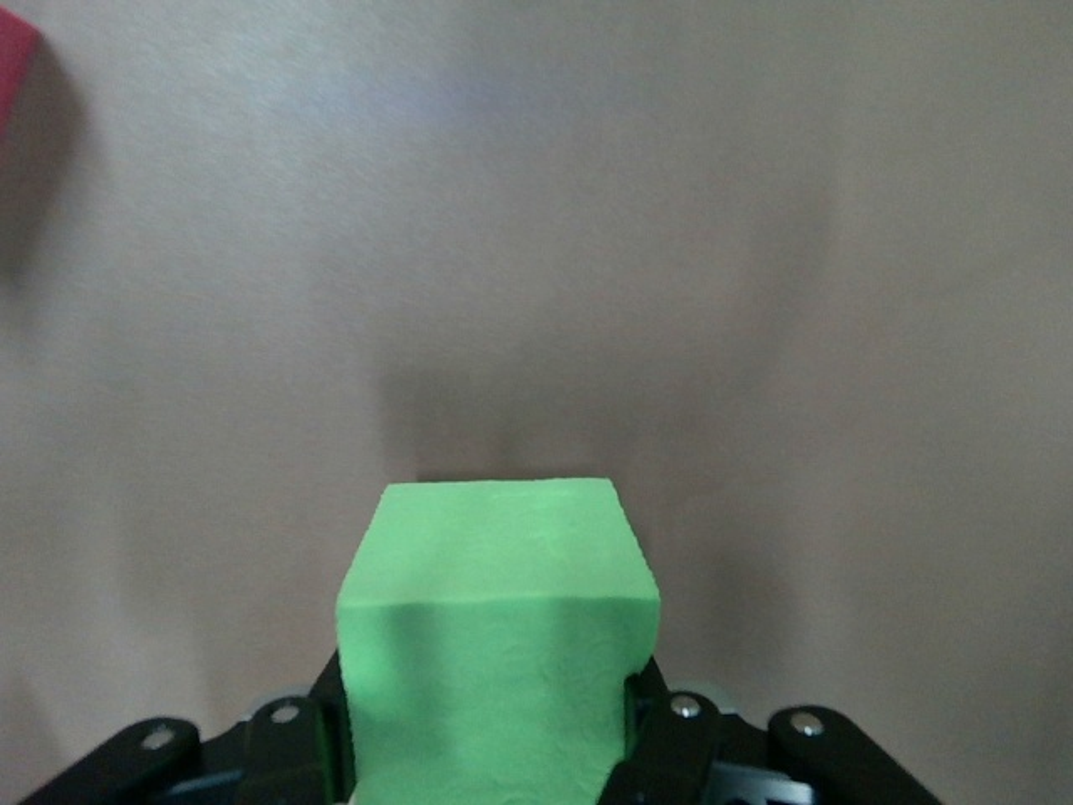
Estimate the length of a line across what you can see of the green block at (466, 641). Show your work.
Actual size ≈ 5.6 cm
Edge pixels: (339, 641), (654, 641)
Size in the image = 654 - 339 = 315 px
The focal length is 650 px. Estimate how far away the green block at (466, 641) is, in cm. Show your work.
Distance from the camera = focal length * actual size / size in the image = 650 * 5.6 / 315 = 11.6 cm
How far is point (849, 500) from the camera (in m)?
0.22
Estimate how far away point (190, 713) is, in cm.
20.3
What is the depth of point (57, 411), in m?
0.18
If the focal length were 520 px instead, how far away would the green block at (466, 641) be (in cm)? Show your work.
Distance from the camera = focal length * actual size / size in the image = 520 * 5.6 / 315 = 9.2 cm
